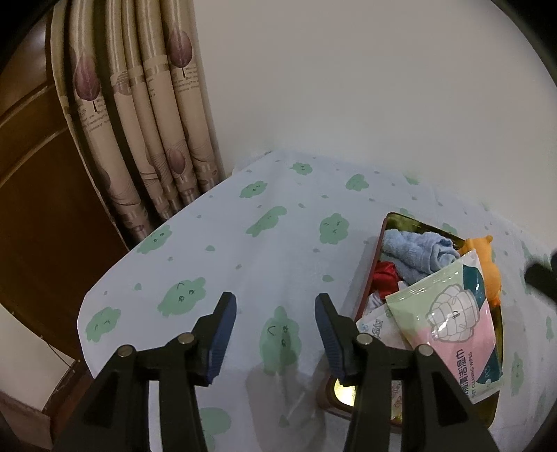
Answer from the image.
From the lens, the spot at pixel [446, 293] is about one hundred twenty-six millimetres away.
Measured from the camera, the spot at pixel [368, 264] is two hundred fifty-five millimetres away.
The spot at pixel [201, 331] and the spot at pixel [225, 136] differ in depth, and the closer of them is the spot at pixel [201, 331].
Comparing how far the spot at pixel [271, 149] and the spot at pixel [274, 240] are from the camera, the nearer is the spot at pixel [274, 240].
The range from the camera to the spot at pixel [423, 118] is three hundred four millimetres.
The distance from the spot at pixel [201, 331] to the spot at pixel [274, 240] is two hundred fourteen millimetres.
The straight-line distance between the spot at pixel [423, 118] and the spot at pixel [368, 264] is three hundred thirty-nine millimetres.
